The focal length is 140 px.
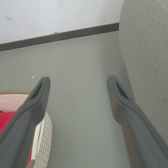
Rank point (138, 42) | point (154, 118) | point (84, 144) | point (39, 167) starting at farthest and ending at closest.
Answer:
point (84, 144) > point (39, 167) > point (138, 42) > point (154, 118)

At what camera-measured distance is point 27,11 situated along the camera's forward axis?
1.941 feet

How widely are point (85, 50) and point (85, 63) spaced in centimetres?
8.0

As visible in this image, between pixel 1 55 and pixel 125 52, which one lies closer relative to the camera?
pixel 125 52

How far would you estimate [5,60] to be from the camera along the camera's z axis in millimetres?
712

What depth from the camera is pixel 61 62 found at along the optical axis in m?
0.648

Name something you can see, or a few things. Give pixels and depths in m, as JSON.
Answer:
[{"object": "dark baseboard", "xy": [47, 39], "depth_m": 0.725}]

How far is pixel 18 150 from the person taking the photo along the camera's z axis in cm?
6.0

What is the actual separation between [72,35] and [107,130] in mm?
487

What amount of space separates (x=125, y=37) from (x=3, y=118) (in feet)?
1.396

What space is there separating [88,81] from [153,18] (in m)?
0.359

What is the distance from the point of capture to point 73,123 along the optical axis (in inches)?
18.91

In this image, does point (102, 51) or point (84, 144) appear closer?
point (84, 144)

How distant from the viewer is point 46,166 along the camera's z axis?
39.2 centimetres

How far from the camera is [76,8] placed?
60.1 centimetres

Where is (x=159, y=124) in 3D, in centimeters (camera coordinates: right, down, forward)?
(11.3, 6.0, 22.8)

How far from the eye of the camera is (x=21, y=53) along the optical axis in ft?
2.384

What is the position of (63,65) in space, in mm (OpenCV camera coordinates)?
(-89, -80, 633)
